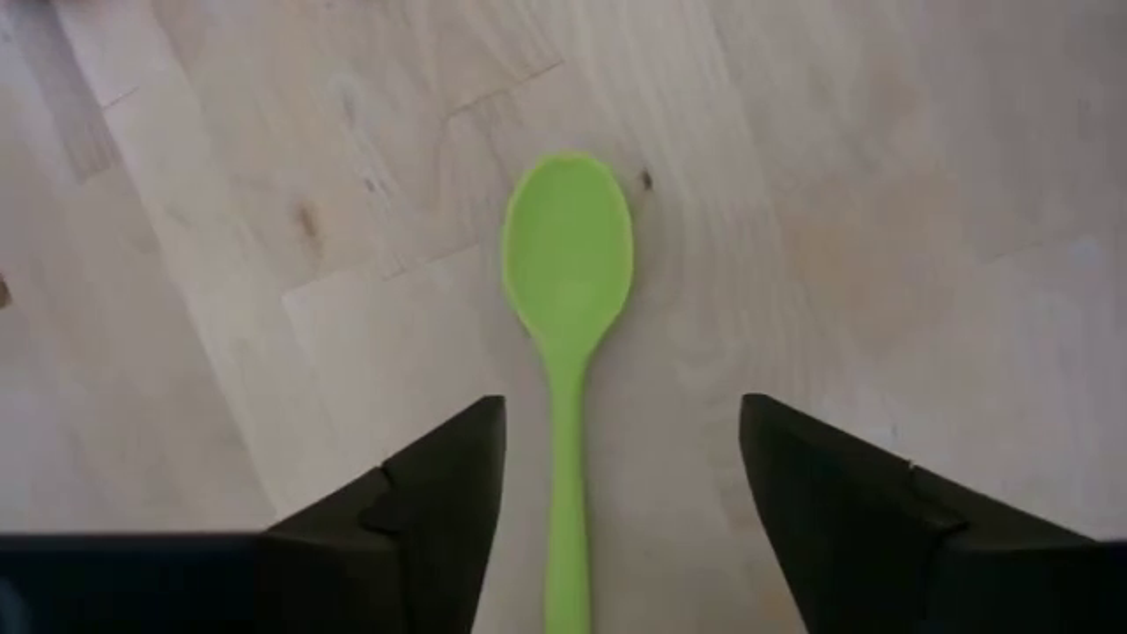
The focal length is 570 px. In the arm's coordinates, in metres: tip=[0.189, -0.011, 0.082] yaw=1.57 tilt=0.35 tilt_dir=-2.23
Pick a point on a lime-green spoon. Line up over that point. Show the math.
Lime-green spoon: at (569, 240)
Where the gripper would land: (669, 338)
Gap right in the image ≈ -0.031 m
Gap up in the image ≈ 0.033 m
Image right, in the arm's axes = (cos(yaw), sin(yaw)) = (cos(1.57), sin(1.57)) = (0.001, 1.000)
Image up, in the arm's axes = (-sin(yaw), cos(yaw)) = (-1.000, 0.001)
Move = gap right × image right + gap up × image up = -0.031 × (0.001, 1.000) + 0.033 × (-1.000, 0.001) = (-0.033, -0.031) m
Goal = tip + move = (0.189, -0.011) + (-0.033, -0.031) = (0.156, -0.042) m
Length of the move = √((-0.033)² + (-0.031)²) = 0.045 m
Already lined up (within 0.02 m)? 0.045 ≥ 0.02, so no
